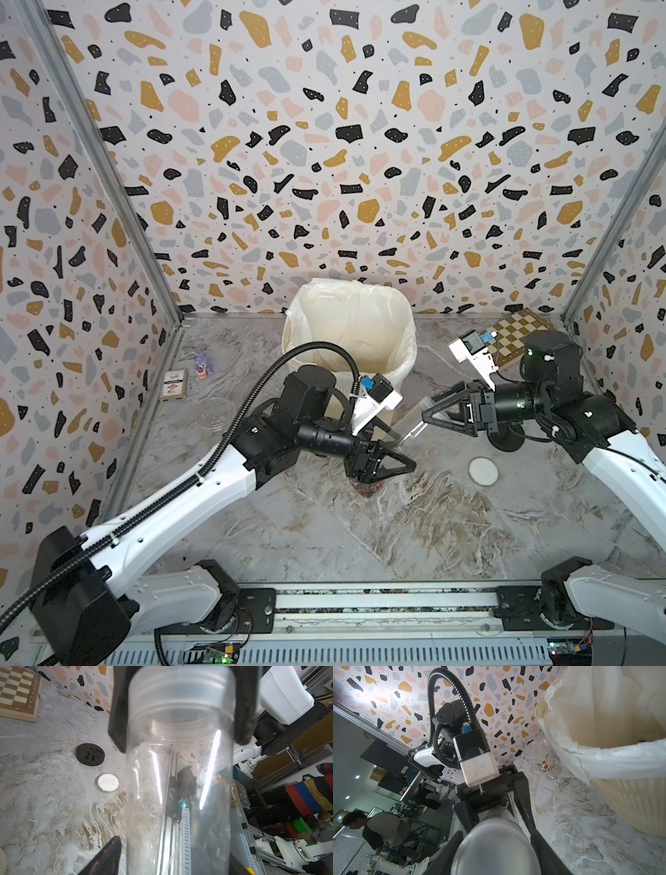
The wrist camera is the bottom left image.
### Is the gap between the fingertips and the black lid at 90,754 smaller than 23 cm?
Nope

